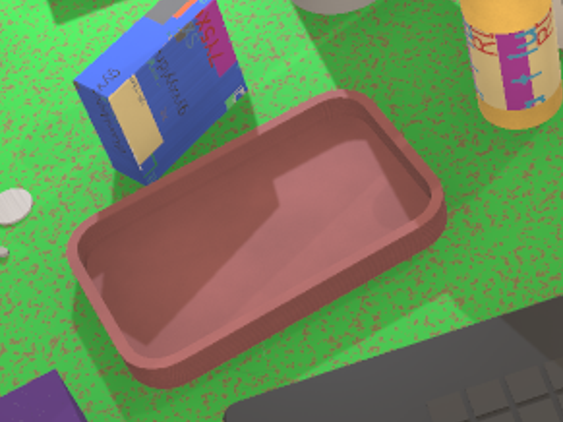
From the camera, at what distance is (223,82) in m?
0.84

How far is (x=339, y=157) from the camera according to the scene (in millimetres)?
808

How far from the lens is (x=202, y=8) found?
80.4 centimetres

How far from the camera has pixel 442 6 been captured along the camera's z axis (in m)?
0.87

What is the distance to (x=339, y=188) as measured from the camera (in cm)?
79.4

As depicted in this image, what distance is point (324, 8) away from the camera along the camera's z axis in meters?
0.88
